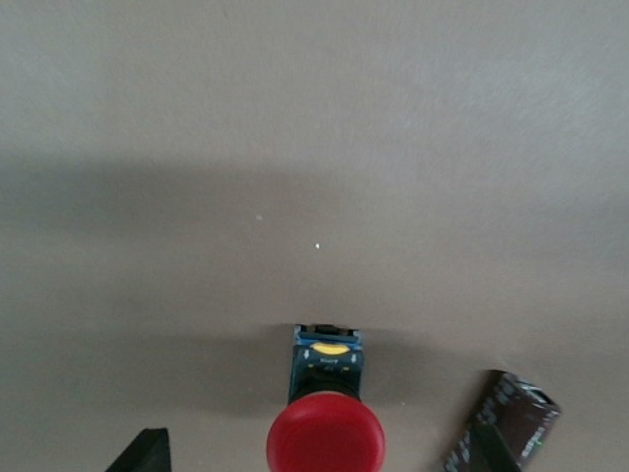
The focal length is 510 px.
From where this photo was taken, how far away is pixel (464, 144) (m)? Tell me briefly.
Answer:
About 0.218 m.
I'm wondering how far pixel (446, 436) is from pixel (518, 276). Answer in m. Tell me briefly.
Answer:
About 0.087 m.
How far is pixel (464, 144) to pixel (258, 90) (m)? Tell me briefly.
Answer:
0.091 m
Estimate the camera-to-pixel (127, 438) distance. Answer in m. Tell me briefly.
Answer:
Its depth is about 0.242 m.
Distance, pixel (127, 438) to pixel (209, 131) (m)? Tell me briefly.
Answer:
It comes to 0.148 m.
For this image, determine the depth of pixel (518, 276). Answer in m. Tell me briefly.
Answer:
About 0.228 m from the camera.
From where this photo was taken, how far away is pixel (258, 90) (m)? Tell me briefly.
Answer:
It's about 0.214 m away.
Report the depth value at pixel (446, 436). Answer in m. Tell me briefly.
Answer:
About 0.243 m from the camera.
